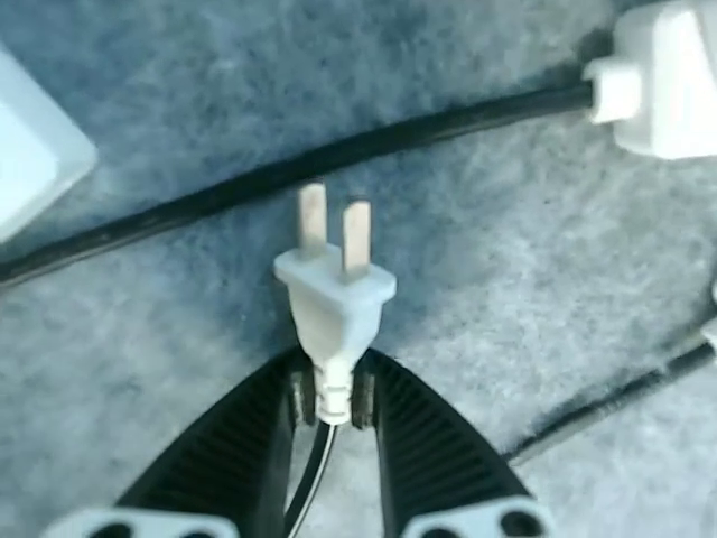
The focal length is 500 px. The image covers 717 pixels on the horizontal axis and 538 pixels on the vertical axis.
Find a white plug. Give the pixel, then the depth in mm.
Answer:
[334,294], 95 mm

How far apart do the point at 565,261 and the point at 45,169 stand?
0.109 m

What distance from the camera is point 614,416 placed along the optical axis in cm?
13.8

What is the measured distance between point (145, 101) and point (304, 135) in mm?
32

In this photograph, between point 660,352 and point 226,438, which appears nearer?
point 226,438

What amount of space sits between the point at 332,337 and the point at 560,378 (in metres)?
0.066

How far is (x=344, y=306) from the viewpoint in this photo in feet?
0.309

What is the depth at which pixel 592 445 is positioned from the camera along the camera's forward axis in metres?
0.140

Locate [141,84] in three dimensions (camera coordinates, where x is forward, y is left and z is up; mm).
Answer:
(101, 46, 37)

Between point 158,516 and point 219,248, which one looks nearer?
point 158,516

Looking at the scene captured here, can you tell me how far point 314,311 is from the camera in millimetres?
100

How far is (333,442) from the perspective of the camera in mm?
128

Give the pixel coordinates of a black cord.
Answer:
(336, 157)

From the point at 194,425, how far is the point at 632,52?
11.0 centimetres

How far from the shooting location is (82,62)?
98mm

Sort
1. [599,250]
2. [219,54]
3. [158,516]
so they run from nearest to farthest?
[158,516]
[219,54]
[599,250]

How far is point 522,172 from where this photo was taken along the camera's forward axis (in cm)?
11.3

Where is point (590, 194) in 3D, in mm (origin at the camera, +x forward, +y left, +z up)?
(117, -50, 17)

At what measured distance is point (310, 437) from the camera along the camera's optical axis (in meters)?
0.128
